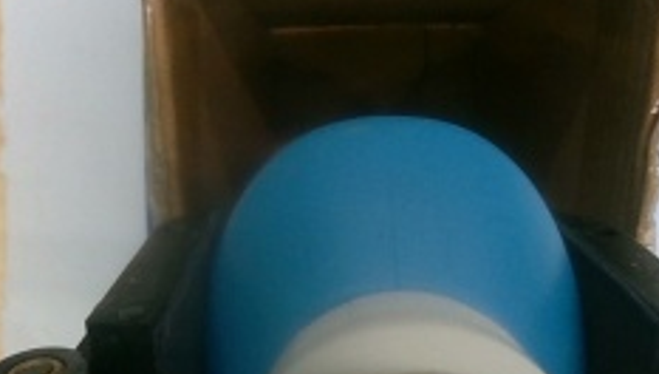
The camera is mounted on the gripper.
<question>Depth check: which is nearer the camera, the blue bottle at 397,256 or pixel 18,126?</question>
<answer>The blue bottle at 397,256</answer>
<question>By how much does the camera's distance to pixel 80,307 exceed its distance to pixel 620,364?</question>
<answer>19.9 cm</answer>
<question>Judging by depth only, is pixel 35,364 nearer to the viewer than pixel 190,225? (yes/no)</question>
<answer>Yes</answer>
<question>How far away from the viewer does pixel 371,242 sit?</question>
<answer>7.9 cm</answer>
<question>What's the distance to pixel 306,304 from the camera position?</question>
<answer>7.6 cm</answer>
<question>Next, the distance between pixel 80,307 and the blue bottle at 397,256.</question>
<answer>23.9 cm</answer>
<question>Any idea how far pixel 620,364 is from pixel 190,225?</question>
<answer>6.3 cm</answer>
